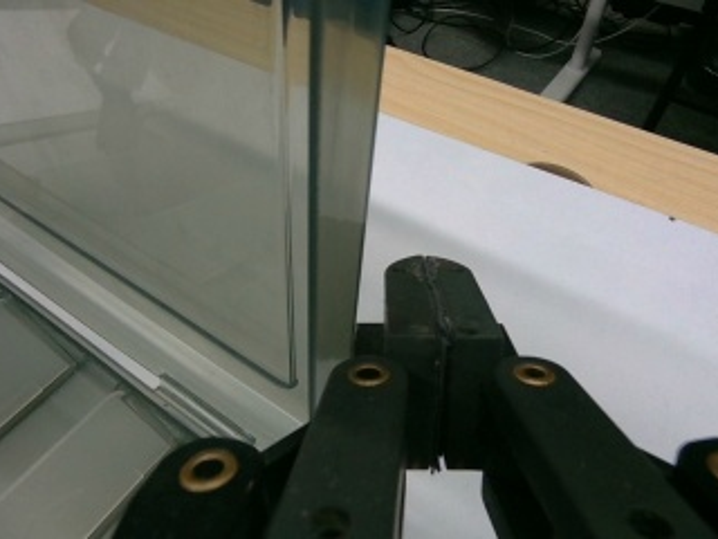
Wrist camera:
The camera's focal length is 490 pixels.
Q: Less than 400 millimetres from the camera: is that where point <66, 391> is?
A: yes
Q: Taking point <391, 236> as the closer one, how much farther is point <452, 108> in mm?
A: Approximately 93 millimetres.
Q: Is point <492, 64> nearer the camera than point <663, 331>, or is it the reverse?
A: Point <663, 331> sits closer.
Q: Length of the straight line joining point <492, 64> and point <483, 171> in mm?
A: Estimated: 1425 millimetres.
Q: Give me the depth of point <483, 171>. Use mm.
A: Looks like 225 millimetres.
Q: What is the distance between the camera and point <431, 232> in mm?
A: Roughly 204 millimetres.
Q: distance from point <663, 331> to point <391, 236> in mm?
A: approx 108 millimetres
